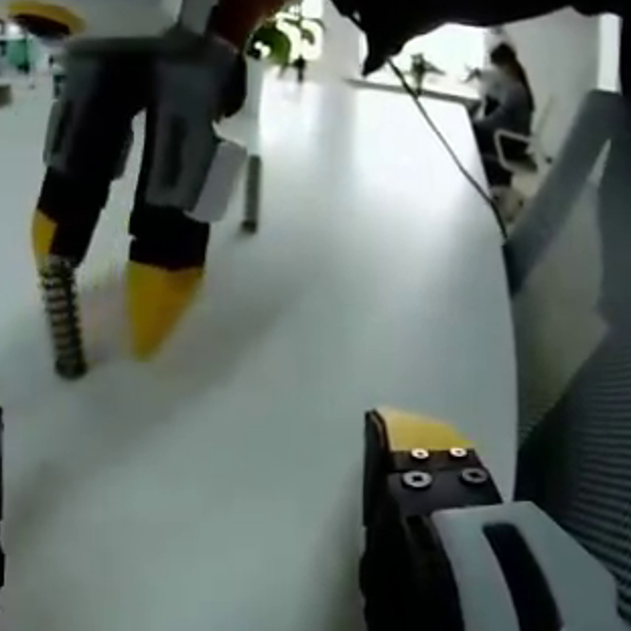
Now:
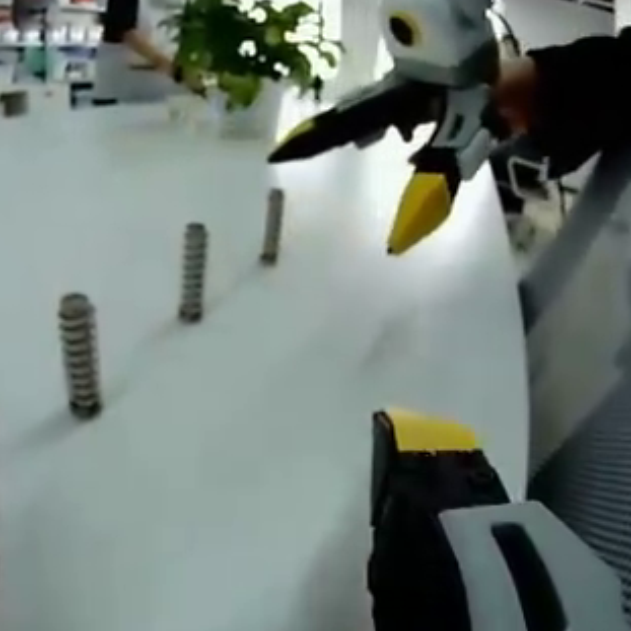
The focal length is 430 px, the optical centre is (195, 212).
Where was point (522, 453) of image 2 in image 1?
[510, 404]
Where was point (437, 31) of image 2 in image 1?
moved
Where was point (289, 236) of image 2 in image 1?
[268, 201]
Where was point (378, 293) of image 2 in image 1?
[359, 255]
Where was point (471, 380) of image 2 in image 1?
[455, 334]
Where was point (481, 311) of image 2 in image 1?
[464, 270]
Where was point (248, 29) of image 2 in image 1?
hidden
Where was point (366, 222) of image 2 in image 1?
[347, 190]
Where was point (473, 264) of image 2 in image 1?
[456, 227]
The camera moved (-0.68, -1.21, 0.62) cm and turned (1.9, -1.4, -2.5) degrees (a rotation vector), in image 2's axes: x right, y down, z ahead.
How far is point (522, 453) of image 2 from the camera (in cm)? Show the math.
In image 1: (510, 404)
Lens distortion: too large to triangulate
Estimated depth ≈ 13.6 cm
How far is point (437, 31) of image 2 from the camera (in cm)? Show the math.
In image 1: it moved, so can't triangulate
Estimated depth ≈ 22.4 cm
